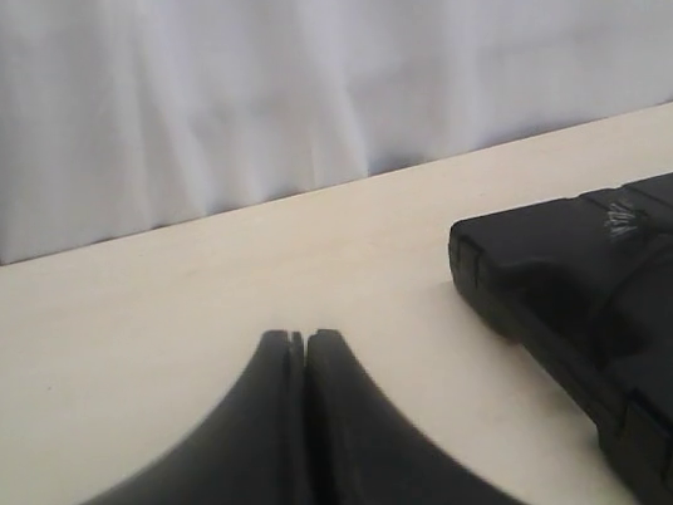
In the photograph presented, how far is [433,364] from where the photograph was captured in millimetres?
421

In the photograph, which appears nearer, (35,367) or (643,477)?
(643,477)

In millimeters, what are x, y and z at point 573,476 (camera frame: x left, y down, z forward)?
(-122, 116, 332)

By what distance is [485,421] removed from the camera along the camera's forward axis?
37.2cm

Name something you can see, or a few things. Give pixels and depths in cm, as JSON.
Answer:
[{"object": "case", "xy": [613, 293], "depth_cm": 37.4}]

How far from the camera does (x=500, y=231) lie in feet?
1.506

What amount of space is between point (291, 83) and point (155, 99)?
0.142m

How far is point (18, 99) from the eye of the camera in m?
0.557

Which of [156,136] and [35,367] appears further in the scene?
[156,136]

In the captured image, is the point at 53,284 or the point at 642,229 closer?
the point at 642,229

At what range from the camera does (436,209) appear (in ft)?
2.064

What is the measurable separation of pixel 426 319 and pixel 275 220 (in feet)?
0.796

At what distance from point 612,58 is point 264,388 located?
2.601 ft

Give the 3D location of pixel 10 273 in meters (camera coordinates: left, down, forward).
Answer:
(0.329, 0.021, 0.617)

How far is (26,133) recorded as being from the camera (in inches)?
22.56

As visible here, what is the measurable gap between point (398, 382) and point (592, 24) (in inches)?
21.36

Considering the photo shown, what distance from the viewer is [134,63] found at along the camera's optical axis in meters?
0.576

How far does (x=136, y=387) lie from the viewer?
43.7cm
